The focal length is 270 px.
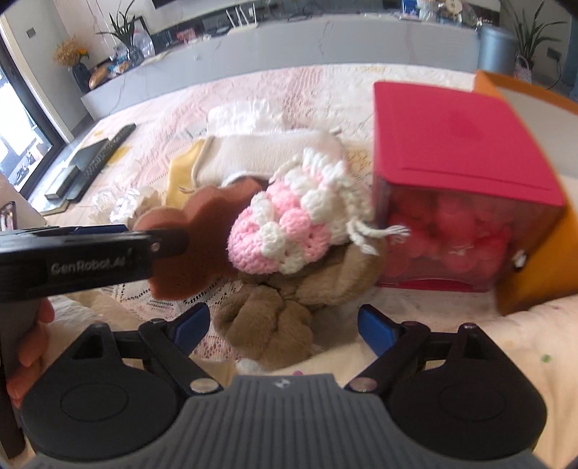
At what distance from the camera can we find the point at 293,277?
0.16 metres

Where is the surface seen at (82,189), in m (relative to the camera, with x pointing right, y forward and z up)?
(-0.374, 0.391, 0.099)

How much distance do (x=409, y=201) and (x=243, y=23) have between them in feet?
6.22

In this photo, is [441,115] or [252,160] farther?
[252,160]

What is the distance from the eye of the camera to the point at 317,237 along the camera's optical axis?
0.15m

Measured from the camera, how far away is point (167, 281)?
0.19 meters

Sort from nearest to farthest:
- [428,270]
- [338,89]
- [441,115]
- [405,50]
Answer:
1. [441,115]
2. [428,270]
3. [338,89]
4. [405,50]

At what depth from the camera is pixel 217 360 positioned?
19.6 cm

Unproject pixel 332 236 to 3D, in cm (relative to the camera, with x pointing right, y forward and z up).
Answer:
(2.6, 14.9, 0.4)

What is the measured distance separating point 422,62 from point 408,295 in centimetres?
170.2

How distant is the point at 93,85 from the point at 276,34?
1607mm

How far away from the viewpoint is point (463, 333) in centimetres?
7.4

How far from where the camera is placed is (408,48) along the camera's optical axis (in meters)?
1.18

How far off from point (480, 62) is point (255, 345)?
72.17 inches

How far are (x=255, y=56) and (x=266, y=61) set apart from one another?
0.08 meters

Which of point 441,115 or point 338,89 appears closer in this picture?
point 441,115

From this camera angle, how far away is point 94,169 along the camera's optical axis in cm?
41.8

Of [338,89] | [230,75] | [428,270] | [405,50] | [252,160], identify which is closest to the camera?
[428,270]

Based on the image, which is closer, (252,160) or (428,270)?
(428,270)

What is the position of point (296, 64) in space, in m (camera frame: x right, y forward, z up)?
(0.070, 1.428, 1.110)

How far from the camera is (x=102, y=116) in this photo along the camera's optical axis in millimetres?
1868

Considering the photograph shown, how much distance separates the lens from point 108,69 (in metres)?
1.53

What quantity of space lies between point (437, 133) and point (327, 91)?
1.063 ft
